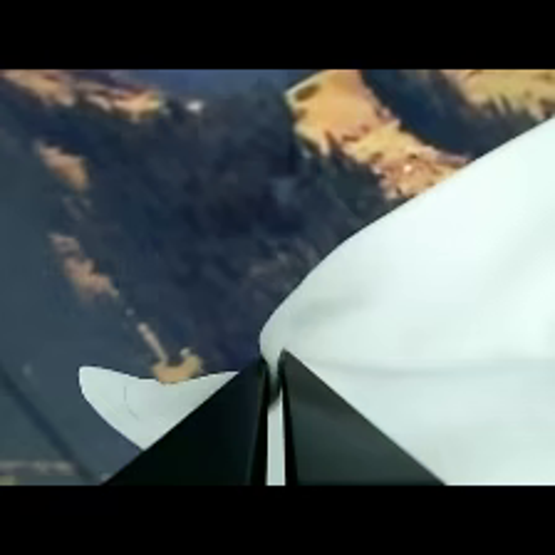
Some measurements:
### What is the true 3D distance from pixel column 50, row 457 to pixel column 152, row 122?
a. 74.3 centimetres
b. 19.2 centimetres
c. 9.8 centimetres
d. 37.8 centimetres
b. 19.2 centimetres

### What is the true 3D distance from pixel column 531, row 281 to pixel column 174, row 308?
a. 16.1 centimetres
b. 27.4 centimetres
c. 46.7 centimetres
a. 16.1 centimetres

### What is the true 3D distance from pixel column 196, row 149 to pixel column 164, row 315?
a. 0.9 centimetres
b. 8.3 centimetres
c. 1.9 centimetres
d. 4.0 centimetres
b. 8.3 centimetres

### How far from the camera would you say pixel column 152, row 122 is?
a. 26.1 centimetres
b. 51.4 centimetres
a. 26.1 centimetres

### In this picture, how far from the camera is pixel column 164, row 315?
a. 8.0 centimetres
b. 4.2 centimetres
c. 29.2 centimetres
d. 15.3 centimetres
c. 29.2 centimetres

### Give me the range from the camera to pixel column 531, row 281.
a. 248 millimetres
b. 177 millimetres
a. 248 millimetres

